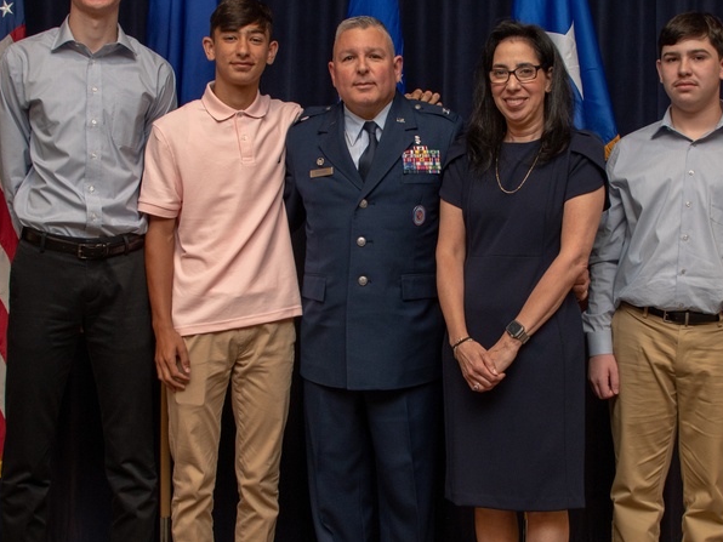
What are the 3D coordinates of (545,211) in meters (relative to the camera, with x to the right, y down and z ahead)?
(0.45, -0.15, 2.47)

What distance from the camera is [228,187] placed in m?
2.67

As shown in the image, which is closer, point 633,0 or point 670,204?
point 670,204

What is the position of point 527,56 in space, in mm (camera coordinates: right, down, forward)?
(408, -528, 2491)

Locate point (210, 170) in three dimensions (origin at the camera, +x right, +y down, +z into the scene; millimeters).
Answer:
(-397, -264, 2660)

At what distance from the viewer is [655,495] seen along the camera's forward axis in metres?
2.70

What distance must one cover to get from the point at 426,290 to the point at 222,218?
571mm

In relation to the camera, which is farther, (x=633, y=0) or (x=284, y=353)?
(x=633, y=0)

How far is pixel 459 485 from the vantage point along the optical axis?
2.55 m

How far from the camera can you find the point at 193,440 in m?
2.70

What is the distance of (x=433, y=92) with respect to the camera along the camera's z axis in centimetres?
333

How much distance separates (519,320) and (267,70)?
1.45 metres

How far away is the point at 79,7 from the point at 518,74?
3.92ft

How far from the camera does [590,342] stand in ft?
8.96

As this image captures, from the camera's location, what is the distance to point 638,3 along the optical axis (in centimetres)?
342

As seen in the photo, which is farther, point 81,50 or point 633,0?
point 633,0

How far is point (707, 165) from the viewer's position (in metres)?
2.60

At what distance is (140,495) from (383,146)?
117cm

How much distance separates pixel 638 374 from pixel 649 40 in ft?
4.36

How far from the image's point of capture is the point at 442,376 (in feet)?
8.88

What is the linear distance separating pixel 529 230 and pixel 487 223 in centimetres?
11
